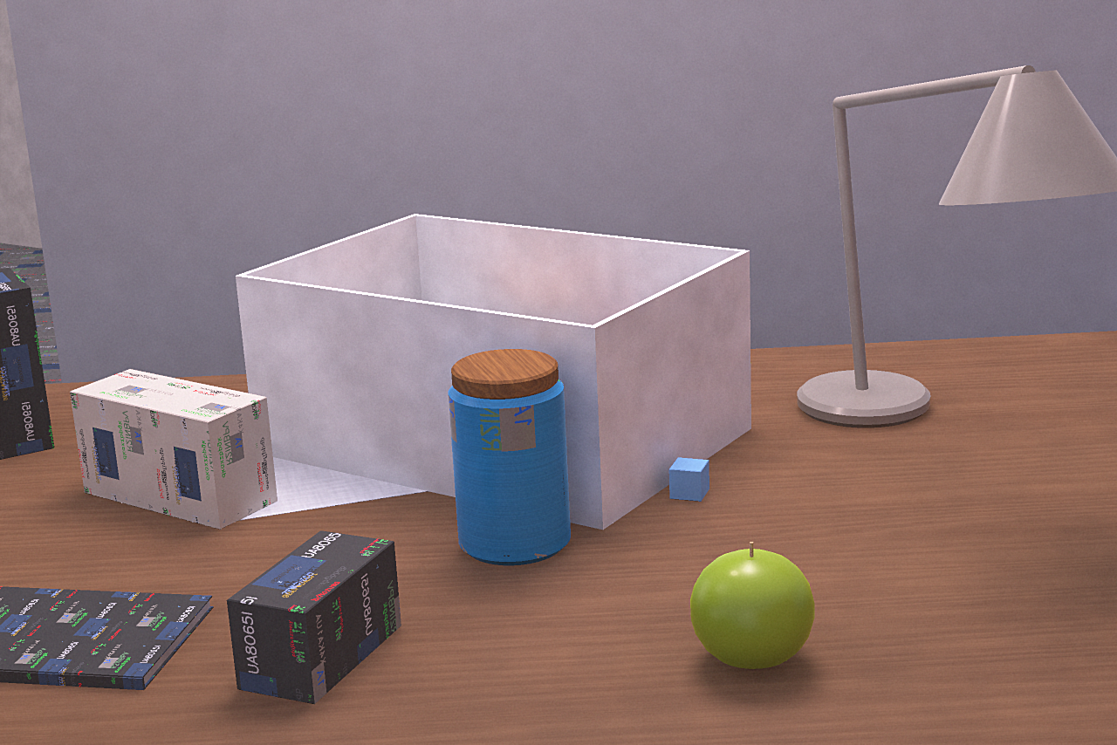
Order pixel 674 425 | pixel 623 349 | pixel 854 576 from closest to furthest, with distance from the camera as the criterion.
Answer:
pixel 854 576 → pixel 623 349 → pixel 674 425

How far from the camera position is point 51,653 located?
1.167m

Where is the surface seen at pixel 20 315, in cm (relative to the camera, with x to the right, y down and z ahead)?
(-49.5, -5.3, 154.1)

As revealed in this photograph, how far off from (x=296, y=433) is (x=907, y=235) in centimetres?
84.4

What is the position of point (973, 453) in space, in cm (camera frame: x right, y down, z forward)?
(36.4, 7.1, 147.0)

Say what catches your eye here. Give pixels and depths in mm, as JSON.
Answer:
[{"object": "box", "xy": [314, 616], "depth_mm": 1091}]

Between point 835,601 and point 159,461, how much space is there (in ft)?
1.889

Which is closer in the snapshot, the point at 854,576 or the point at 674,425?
the point at 854,576

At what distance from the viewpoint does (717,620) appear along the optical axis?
3.571 ft

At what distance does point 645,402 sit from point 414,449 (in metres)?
0.208

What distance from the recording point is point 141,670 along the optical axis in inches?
44.77

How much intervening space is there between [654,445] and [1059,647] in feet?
1.296

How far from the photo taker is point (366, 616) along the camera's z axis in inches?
45.42

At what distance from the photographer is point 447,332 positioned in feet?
4.525

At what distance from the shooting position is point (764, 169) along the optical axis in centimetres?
197.1

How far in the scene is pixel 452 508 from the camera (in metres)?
1.406

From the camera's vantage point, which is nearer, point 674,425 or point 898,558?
point 898,558

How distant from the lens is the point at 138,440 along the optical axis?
141.1 cm
